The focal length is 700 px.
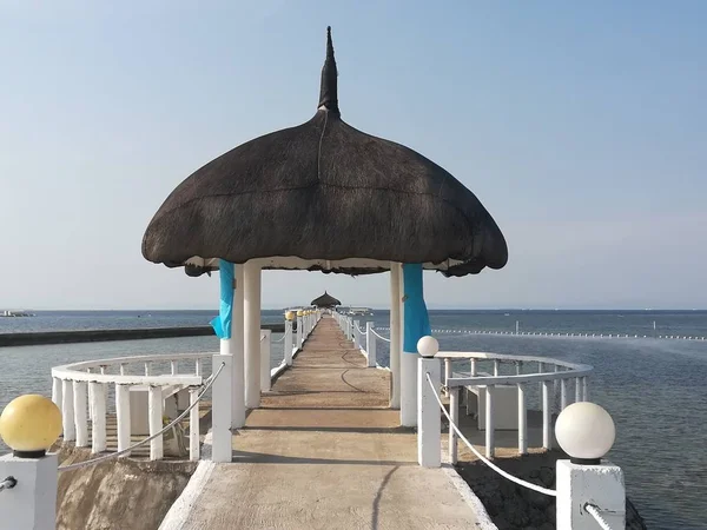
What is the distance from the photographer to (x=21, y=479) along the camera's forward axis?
11.7ft

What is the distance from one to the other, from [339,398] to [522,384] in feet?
16.2

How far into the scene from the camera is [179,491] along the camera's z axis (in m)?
6.82

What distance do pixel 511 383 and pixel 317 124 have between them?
14.8 ft

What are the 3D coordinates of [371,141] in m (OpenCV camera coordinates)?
(0.25, -1.67, 9.53)

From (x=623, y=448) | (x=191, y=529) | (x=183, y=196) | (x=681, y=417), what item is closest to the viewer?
(x=191, y=529)

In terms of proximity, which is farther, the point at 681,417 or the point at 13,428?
the point at 681,417

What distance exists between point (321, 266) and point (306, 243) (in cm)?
577

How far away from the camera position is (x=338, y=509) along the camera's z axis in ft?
19.2

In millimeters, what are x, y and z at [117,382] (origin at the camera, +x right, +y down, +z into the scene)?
(-2409, 1196, 7148)

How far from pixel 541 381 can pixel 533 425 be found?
1.69 m

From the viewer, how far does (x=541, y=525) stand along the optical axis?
681 cm

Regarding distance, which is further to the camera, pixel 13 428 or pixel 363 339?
pixel 363 339

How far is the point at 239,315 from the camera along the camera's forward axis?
9281 millimetres

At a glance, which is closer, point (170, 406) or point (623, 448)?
point (170, 406)

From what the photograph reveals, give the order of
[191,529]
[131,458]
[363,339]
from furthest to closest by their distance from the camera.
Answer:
[363,339] > [131,458] > [191,529]

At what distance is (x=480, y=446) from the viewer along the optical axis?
8.16 meters

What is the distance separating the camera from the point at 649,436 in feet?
65.6

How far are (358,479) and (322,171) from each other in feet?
12.3

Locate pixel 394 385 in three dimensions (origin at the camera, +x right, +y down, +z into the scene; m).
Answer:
(0.65, 1.93, 11.19)

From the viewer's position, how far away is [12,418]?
11.7ft

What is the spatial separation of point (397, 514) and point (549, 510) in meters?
2.06

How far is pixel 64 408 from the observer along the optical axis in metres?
7.73
